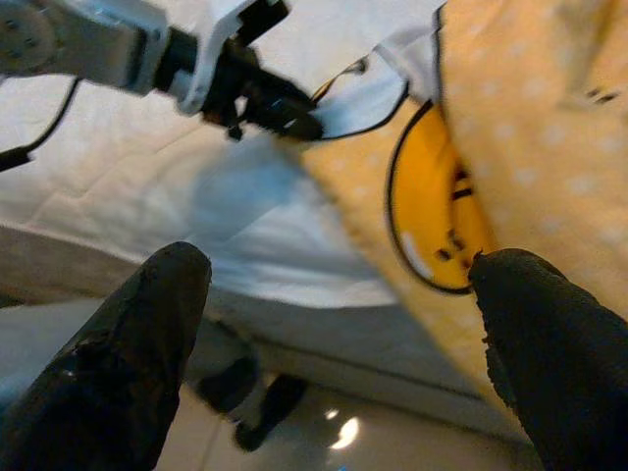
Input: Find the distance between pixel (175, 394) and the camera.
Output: 7.3 cm
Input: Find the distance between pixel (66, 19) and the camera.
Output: 22.3 cm
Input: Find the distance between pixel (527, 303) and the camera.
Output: 7.7 cm
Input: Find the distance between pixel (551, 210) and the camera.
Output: 22.1 cm
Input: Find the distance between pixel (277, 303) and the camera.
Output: 44.1 cm
